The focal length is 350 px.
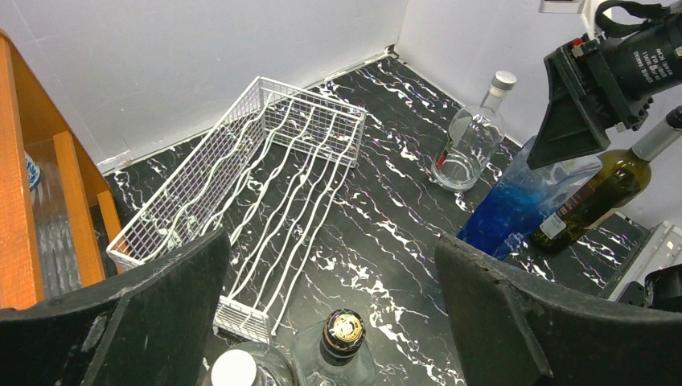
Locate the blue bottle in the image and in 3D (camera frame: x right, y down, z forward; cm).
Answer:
(515, 213), at (22.9, 2.2, 43.9)

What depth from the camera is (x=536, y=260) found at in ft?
1.994

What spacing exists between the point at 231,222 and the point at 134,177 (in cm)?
21.0

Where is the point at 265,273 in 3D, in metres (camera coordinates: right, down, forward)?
(-0.108, 0.120, 0.548)

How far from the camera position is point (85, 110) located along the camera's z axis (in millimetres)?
569

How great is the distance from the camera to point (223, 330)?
0.491 meters

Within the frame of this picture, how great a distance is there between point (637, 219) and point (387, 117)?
1.855 feet

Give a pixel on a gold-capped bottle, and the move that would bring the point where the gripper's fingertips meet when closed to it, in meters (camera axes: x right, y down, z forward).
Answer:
(343, 330), offset (0.008, 0.072, 0.082)

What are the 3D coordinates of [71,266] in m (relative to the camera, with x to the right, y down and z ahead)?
(-0.285, 0.076, 0.371)

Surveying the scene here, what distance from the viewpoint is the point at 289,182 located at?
0.659m

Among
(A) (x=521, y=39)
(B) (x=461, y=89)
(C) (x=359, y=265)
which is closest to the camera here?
(C) (x=359, y=265)

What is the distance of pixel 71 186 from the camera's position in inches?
16.66

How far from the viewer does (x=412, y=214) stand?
2.105ft

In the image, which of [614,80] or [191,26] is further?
[191,26]

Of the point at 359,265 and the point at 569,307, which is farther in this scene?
the point at 359,265

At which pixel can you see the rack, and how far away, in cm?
(240,184), 64.5 cm

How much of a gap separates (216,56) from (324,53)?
0.276 meters

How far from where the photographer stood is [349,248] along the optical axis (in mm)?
588

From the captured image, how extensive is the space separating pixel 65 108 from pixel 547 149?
680 millimetres

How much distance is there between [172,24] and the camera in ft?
1.867
